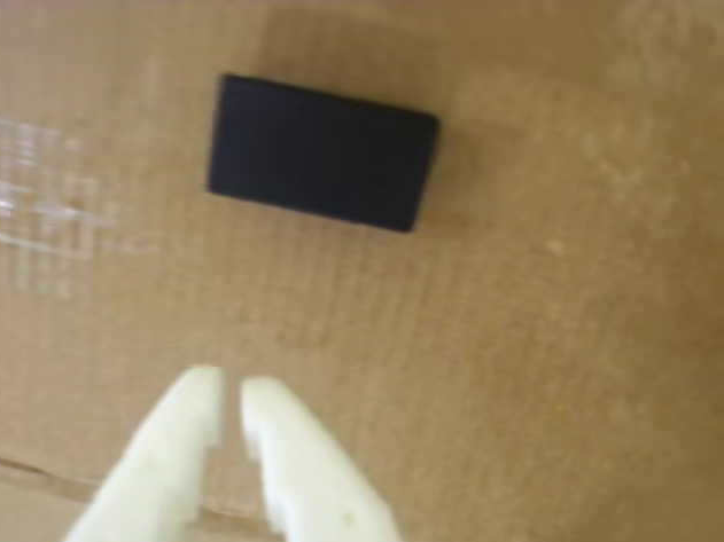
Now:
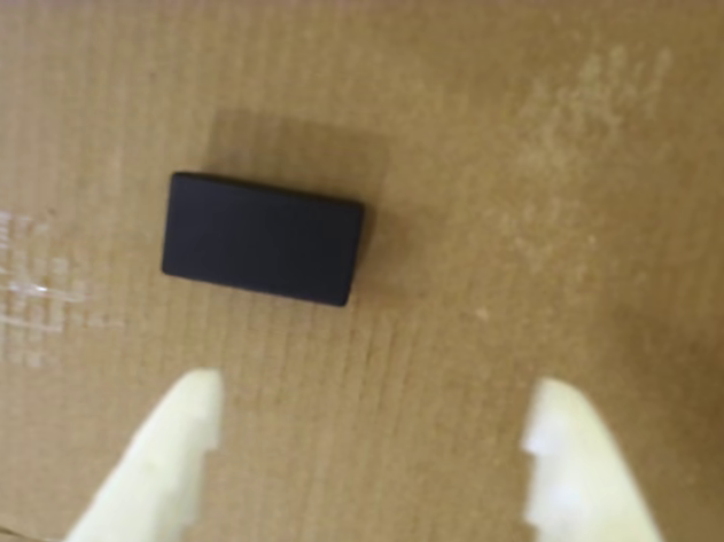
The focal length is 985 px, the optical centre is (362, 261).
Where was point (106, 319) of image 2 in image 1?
[139, 245]
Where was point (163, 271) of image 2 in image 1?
[210, 189]
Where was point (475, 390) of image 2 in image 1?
[543, 330]
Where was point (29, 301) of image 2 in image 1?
[56, 225]
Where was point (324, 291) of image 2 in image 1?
[388, 216]
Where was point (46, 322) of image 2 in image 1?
[74, 248]
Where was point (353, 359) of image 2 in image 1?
[411, 294]
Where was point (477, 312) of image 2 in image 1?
[550, 245]
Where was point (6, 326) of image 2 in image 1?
[31, 252]
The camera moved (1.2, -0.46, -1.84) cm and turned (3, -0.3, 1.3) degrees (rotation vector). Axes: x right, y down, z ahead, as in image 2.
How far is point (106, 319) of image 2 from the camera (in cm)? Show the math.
Match in image 1: (139, 245)
Lens distortion: small
Corrected for the turn = (139, 245) rotated by (-3, 0.3, -1.3) degrees = (145, 302)
Parallax in x = 145 - 106 = 39 px
Pixels from centre = 145 - 362 = -217 px
Depth = (focal length * move right - pixels from centre * move ahead) / parallax = (985 * 1.2 - (-217) * (-1.84)) / 39 = (1182 - 399.28) / 39 = 782.72 / 39 = 20.1 cm
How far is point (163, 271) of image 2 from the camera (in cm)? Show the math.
Match in image 1: (210, 189)
Lens distortion: small
Corrected for the turn = (210, 189) rotated by (-3, 0.3, -1.3) degrees = (215, 244)
Parallax in x = 215 - 163 = 52 px
Pixels from centre = 215 - 362 = -147 px
Depth = (focal length * move right - pixels from centre * move ahead) / parallax = (985 * 1.2 - (-147) * (-1.84)) / 52 = (1182 - 270.48) / 52 = 911.52 / 52 = 17.5 cm
